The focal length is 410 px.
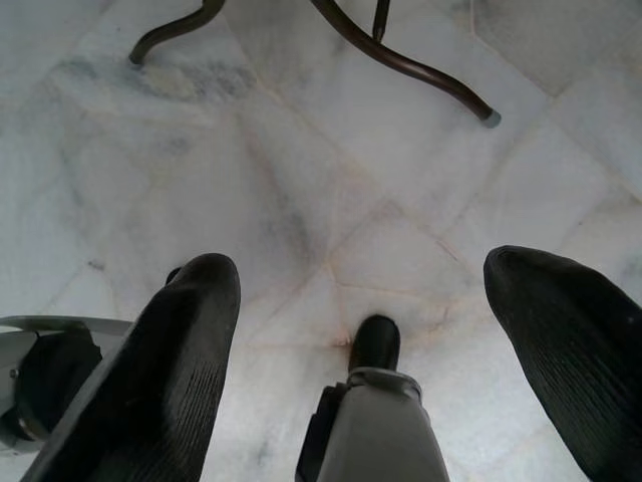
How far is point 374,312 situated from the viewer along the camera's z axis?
64.3 centimetres

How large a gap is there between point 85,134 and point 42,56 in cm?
20.2

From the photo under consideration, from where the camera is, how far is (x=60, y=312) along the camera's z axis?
714 millimetres

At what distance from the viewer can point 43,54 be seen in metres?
0.79

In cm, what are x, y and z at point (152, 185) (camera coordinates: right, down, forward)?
(-29.7, -9.5, 71.5)

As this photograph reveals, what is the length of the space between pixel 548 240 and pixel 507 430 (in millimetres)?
294

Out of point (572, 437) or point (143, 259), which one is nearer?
point (572, 437)

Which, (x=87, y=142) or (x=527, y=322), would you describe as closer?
(x=527, y=322)

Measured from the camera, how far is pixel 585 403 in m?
0.07

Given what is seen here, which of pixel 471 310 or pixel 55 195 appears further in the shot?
pixel 55 195

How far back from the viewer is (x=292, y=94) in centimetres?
70.1

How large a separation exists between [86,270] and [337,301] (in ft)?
1.47

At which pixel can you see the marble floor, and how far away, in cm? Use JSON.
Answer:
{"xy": [331, 181], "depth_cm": 67.5}

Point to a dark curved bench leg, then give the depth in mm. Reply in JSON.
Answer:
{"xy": [402, 59], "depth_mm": 550}

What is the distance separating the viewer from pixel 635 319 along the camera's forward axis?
6.4 centimetres

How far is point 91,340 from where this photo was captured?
1.198 feet

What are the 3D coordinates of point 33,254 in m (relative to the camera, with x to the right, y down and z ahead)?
(-0.522, 0.028, 0.733)

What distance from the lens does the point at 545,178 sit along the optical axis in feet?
2.10

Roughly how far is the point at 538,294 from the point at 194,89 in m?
0.75
